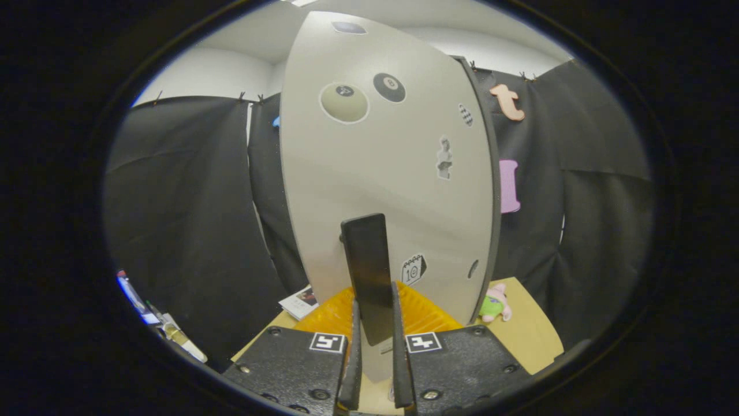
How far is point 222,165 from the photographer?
716 millimetres

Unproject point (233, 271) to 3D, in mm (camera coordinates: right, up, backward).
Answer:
(-758, -380, -721)

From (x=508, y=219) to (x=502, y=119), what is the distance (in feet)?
2.02

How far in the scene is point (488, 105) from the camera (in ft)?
2.27

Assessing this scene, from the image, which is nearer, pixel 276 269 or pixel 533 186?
pixel 533 186

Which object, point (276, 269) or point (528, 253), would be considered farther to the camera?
point (276, 269)

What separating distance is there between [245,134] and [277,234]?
72.3 cm

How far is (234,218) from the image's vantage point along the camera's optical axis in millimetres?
782

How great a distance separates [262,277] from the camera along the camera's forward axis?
0.87 meters

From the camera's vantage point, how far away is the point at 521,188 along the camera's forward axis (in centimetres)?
74.3

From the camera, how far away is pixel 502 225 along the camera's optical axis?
2.679 ft

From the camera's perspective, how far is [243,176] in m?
0.84

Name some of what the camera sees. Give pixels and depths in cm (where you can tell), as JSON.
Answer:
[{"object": "shoe cabinet door", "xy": [375, 173]}, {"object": "booklet", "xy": [300, 301], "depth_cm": 62.5}, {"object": "long black handle", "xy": [365, 254]}, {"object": "tan tabletop", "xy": [531, 335]}]

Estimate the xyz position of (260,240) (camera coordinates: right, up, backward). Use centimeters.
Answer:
(-65.5, -19.7, -90.8)

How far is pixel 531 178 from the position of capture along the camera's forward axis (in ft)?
2.33

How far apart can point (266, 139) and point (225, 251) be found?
0.74 m

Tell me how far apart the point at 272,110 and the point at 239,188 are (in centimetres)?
57.4
